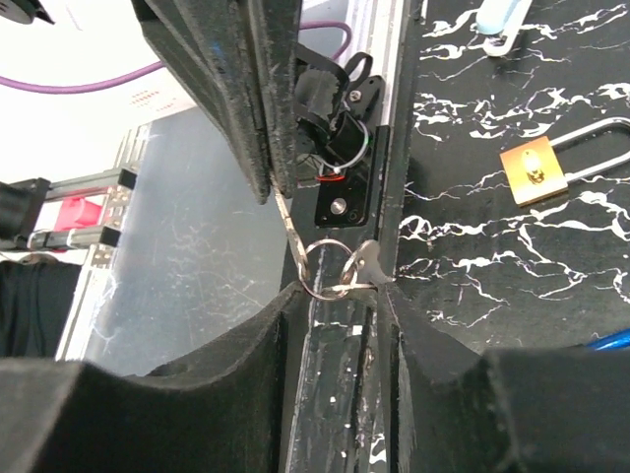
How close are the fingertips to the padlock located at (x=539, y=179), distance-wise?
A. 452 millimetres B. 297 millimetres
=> B
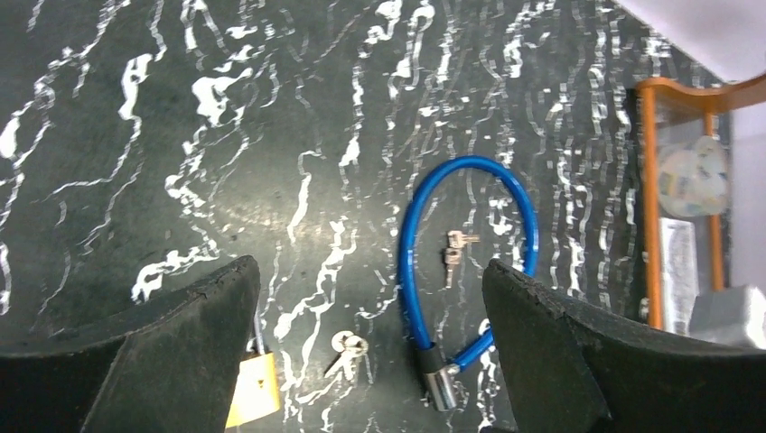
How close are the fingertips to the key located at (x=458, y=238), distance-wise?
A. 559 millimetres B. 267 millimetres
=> B
